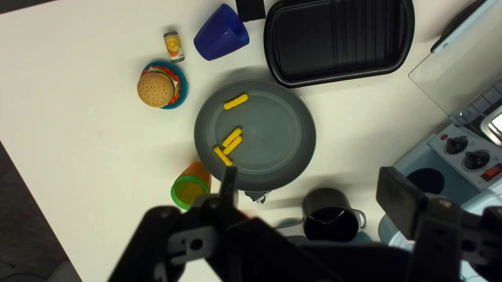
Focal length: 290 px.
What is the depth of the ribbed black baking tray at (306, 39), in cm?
50.9
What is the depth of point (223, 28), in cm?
47.5
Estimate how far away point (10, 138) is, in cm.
67.5
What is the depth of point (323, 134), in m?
0.619
